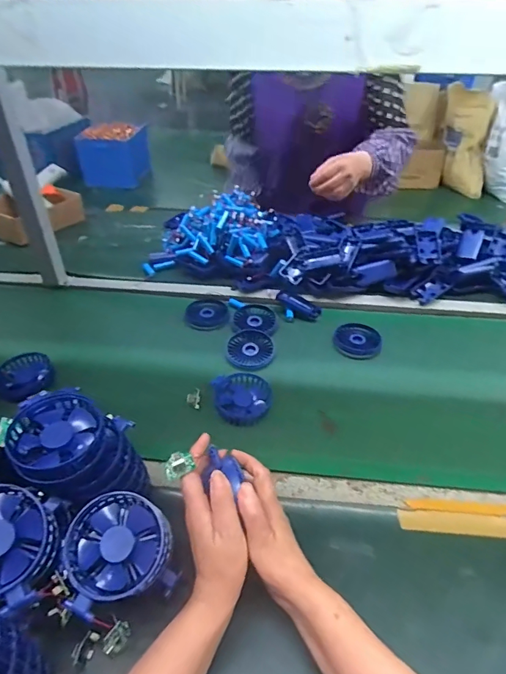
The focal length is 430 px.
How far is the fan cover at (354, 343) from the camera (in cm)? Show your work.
Opposite edges: (332, 341), (381, 341)
Physical size ~ 9.4 cm
Apparent size = 381 - 332 = 49 px
Depth = focal length * physical size / apparent size = 430 * 9.4 / 49 = 82.5 cm
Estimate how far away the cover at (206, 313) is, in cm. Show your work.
Opposite edges: (184, 314), (229, 314)
Physical size ~ 9.3 cm
Apparent size = 229 - 184 = 45 px
Depth = focal length * physical size / apparent size = 430 * 9.3 / 45 = 88.9 cm
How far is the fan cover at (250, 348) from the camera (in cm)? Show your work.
Opposite edges: (226, 350), (274, 350)
Physical size ~ 8.8 cm
Apparent size = 274 - 226 = 48 px
Depth = focal length * physical size / apparent size = 430 * 8.8 / 48 = 78.8 cm
